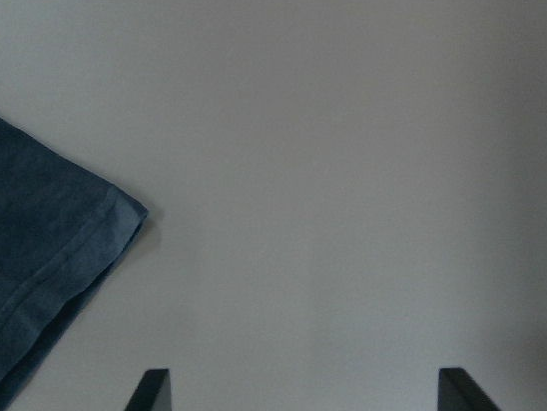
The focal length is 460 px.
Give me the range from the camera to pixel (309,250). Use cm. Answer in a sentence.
Pixel (309,250) has a depth from the camera of 26.3 centimetres.

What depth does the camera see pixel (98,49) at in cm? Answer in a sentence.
The depth at pixel (98,49) is 29.4 centimetres.

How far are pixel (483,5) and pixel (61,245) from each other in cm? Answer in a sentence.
Pixel (483,5) and pixel (61,245) sit about 30.2 centimetres from each other.

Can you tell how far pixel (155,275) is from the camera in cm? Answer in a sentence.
The camera sees pixel (155,275) at a depth of 24.7 centimetres.

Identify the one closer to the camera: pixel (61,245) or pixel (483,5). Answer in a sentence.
Of pixel (61,245) and pixel (483,5), the shallower in depth is pixel (61,245).

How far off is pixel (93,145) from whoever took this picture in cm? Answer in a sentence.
Looking through the camera, pixel (93,145) is about 26.9 centimetres away.

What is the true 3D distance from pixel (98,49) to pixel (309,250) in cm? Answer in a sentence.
Pixel (309,250) lies at a distance from pixel (98,49) of about 18.5 centimetres.

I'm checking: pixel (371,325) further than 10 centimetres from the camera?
Yes.

